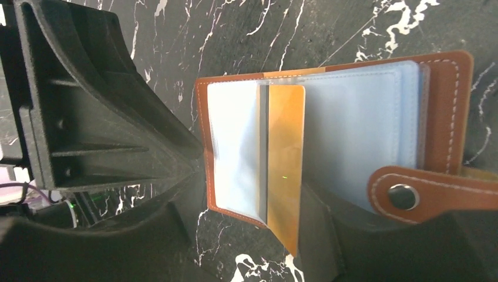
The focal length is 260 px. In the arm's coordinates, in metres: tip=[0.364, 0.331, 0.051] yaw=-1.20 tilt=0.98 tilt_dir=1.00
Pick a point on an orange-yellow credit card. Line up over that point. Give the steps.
Orange-yellow credit card: at (286, 170)
Spot straight below the gripper: (250, 169)
Error right in the image ~ 0.032 m
Error up in the image ~ 0.006 m
Image right, in the arm's axes = (cos(yaw), sin(yaw)) = (cos(-1.20), sin(-1.20)) = (0.362, -0.932)
Image up, in the arm's axes = (-sin(yaw), cos(yaw)) = (0.932, 0.362)
Move = error right * image right + error up * image up = 0.032 * (0.362, -0.932) + 0.006 * (0.932, 0.362) = (0.017, -0.028) m
New position = tip + move = (0.364, 0.331) + (0.017, -0.028) = (0.381, 0.303) m
Distance to move = sqrt(0.017**2 + (-0.028)**2) = 0.033 m
Already lined up (within 0.02 m)? 0.033 >= 0.02, so no
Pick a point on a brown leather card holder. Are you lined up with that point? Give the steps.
Brown leather card holder: at (446, 106)
Spot straight below the gripper: (250, 169)
Error right in the image ~ 0.094 m
Error up in the image ~ 0.038 m
Image right, in the arm's axes = (cos(yaw), sin(yaw)) = (cos(-1.20), sin(-1.20)) = (0.362, -0.932)
Image up, in the arm's axes = (-sin(yaw), cos(yaw)) = (0.932, 0.362)
Move = error right * image right + error up * image up = 0.094 * (0.362, -0.932) + 0.038 * (0.932, 0.362) = (0.069, -0.074) m
New position = tip + move = (0.364, 0.331) + (0.069, -0.074) = (0.433, 0.257) m
Distance to move = sqrt(0.069**2 + (-0.074)**2) = 0.101 m
Lined up (within 0.02 m)? 0.101 >= 0.02, so no
